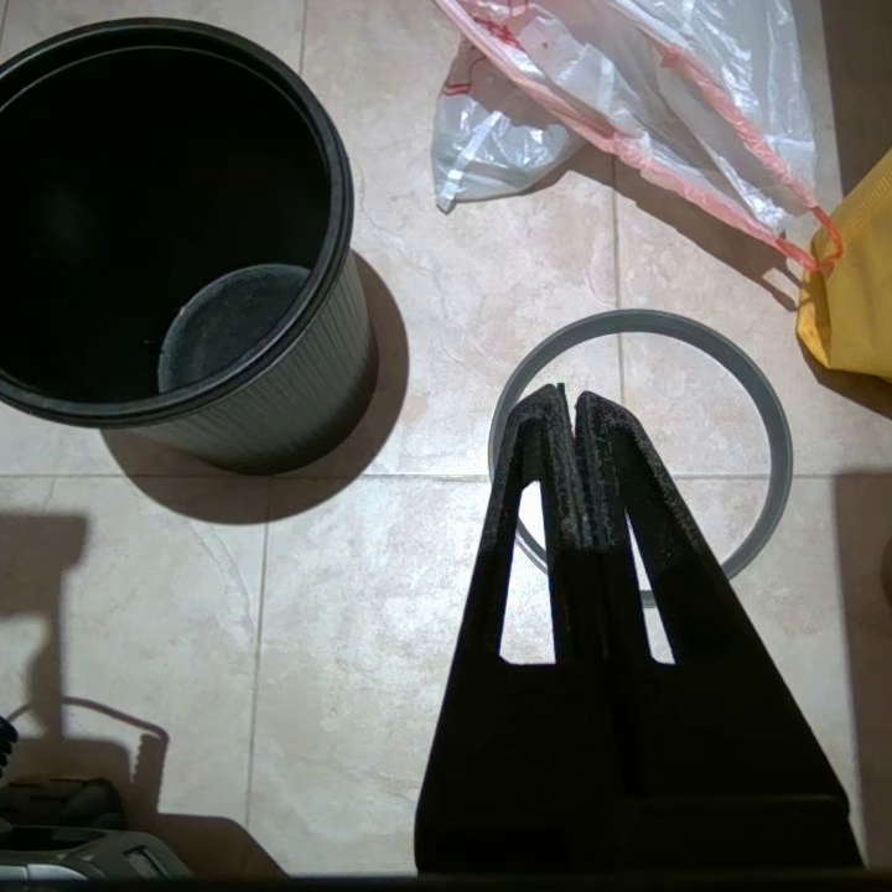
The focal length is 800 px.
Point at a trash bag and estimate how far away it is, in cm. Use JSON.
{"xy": [662, 78], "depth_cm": 60.3}
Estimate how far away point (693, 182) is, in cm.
65.9
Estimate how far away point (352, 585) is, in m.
0.651
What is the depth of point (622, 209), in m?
0.721
